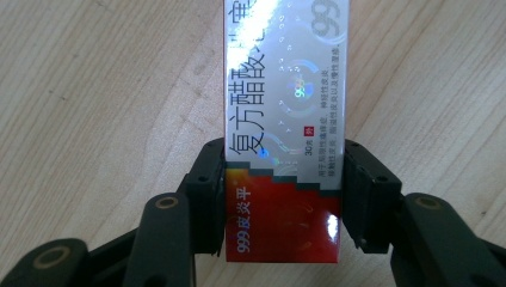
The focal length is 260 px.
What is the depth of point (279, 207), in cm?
7.9
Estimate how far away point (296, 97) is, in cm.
7.5
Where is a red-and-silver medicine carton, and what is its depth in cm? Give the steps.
Position in the image: (285, 36)
Opposite edges: (226, 131), (343, 131)
Apparent size = 343 − 226 = 117 px
True size ≈ 3.5 cm
Depth = focal length × true size / apparent size = 260 × 3.5 / 117 = 7.8 cm
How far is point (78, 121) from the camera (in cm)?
11.1
